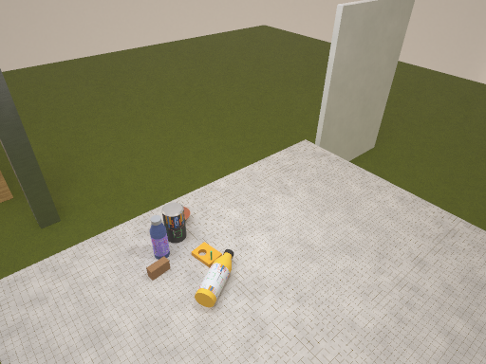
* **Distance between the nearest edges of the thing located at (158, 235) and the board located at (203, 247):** 7 cm
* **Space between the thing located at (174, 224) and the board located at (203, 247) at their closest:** 6 cm
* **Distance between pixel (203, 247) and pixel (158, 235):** 15 cm
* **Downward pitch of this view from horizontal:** 36 degrees
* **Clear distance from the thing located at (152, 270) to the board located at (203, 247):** 8 cm
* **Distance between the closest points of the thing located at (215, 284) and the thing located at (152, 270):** 12 cm
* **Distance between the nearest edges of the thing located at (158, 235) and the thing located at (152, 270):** 2 cm
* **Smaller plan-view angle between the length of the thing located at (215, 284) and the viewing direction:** 19 degrees
